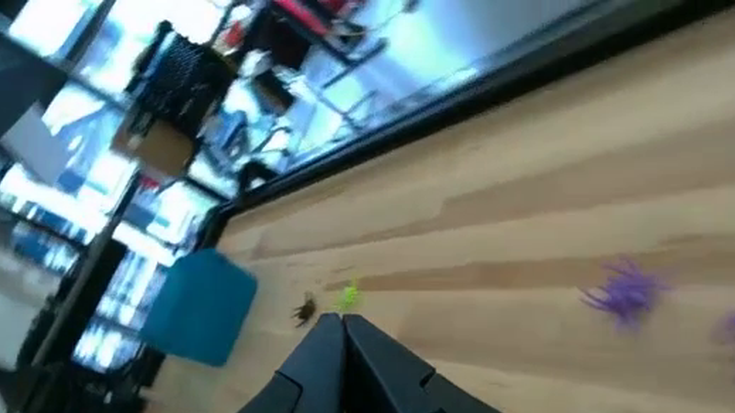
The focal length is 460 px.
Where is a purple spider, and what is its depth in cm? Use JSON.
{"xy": [632, 287], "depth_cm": 19.4}
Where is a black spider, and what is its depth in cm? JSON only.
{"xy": [305, 310], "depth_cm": 41.6}
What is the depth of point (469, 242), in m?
0.288
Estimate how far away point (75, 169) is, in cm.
327.6
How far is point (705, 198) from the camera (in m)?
0.186
